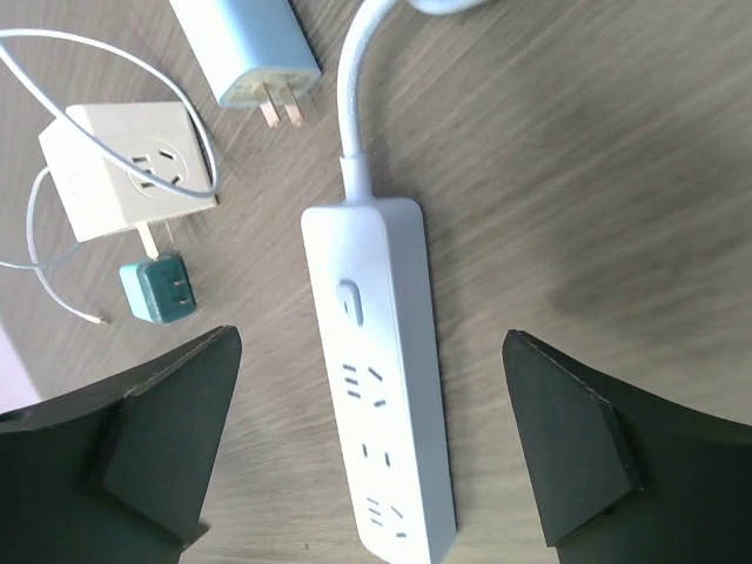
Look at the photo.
Advising a photographer using on-camera flash on two matching objects: which risks being overexposed, the light blue plug at (248, 54) or the small green plug at (159, 291)? The light blue plug.
If the image's left-right axis were kept as is, which side of the light blue plug at (248, 54) would the white cube adapter be on: left or right? Left.
Which image direction, right or left, takes a centred tool toward the white cube adapter? Left.
Flicking between left and right images of a stereo camera here, which would appear to jump more: the small green plug at (159, 291) or the light blue plug at (248, 54)? The light blue plug.
Once the photo is flipped top to bottom, which side of the frame holds the small green plug at (159, 291), left or right? Left.
Sorting detections by x ascending, would the small green plug at (159, 291) come after or before an object sitting exactly at the image centre? Before.
